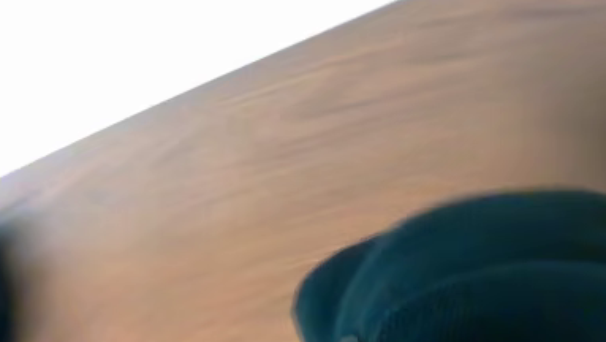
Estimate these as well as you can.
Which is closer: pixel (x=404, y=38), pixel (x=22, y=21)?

pixel (x=404, y=38)

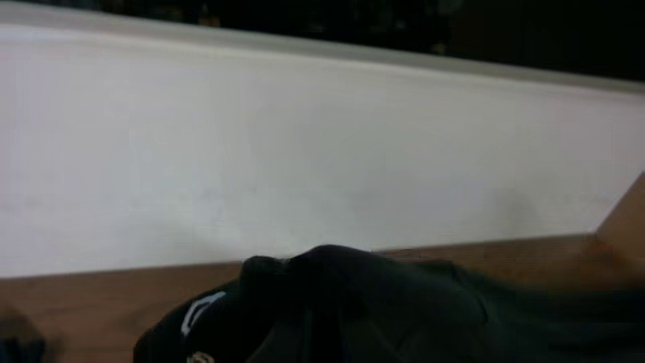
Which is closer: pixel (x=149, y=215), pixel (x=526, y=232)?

pixel (x=149, y=215)

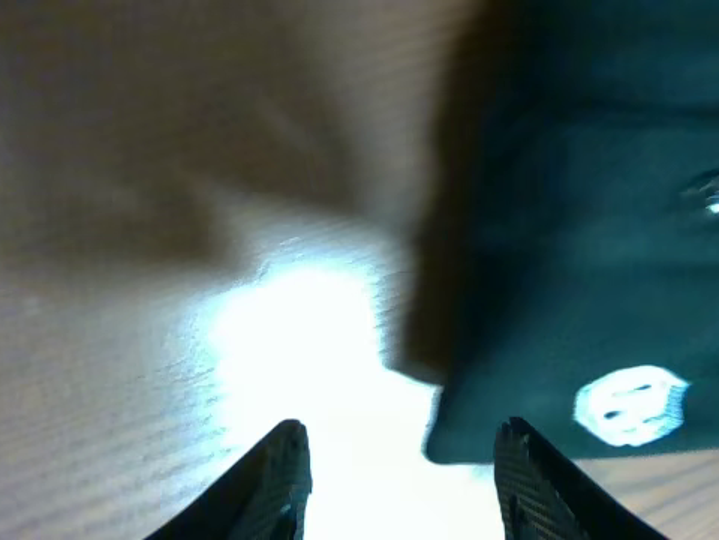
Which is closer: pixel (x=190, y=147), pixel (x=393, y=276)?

pixel (x=190, y=147)

